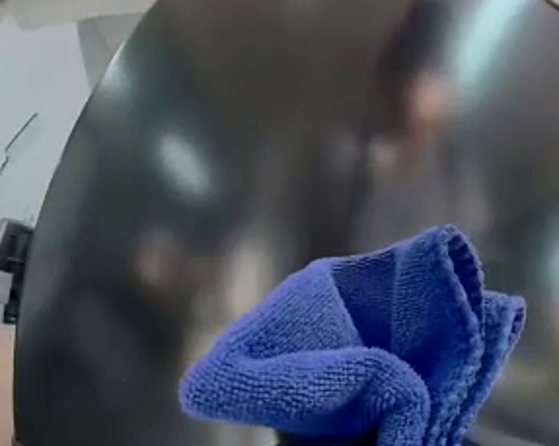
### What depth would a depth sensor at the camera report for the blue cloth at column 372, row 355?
8.0 cm

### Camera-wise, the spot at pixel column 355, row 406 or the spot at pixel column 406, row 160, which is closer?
the spot at pixel column 355, row 406

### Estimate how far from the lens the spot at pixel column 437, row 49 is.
17.0 cm

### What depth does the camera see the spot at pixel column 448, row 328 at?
7.7 cm

